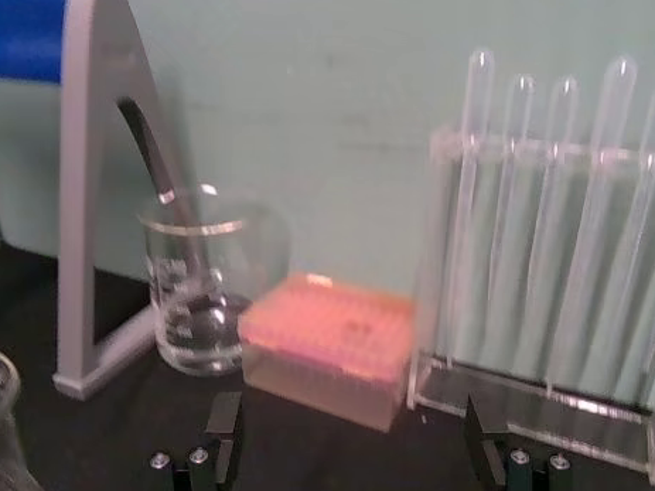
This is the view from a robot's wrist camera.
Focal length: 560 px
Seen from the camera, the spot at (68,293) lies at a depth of 37.2 cm.
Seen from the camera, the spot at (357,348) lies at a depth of 35.9 cm.
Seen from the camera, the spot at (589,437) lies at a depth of 35.4 cm.
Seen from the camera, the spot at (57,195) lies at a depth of 56.2 cm.
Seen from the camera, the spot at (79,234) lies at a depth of 36.0 cm.
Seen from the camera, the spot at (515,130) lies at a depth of 34.8 cm.
